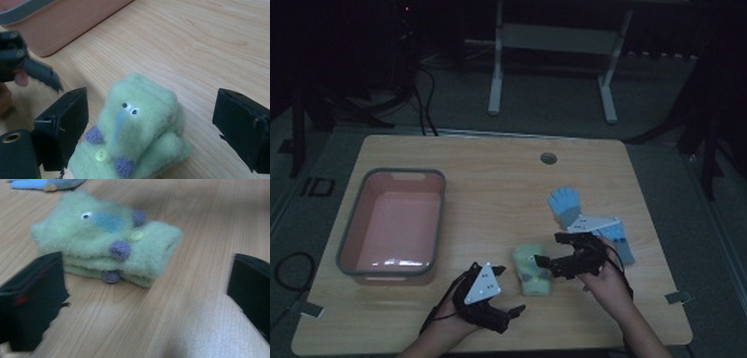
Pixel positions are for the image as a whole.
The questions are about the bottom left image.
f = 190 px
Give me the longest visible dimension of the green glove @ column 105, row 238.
~0.108 m
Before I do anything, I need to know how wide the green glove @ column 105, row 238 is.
~0.067 m
